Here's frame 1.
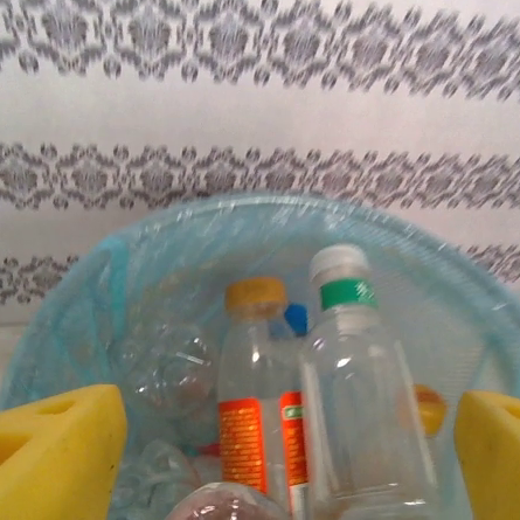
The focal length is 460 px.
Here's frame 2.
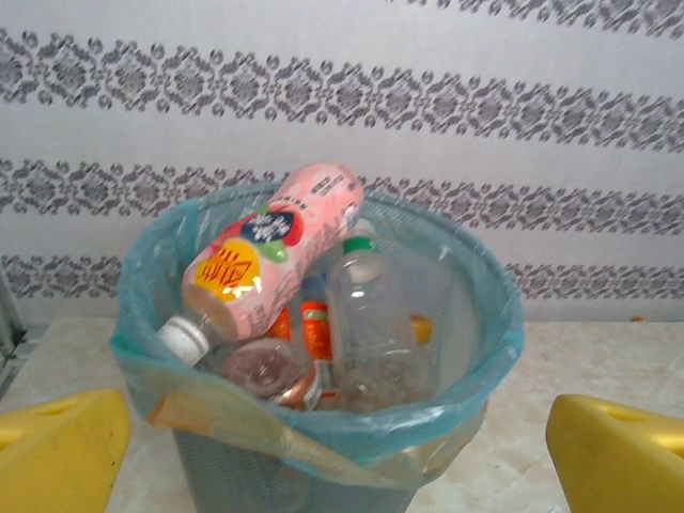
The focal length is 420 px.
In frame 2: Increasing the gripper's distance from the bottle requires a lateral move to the right.
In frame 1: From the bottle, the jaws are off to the left as seen in the photo.
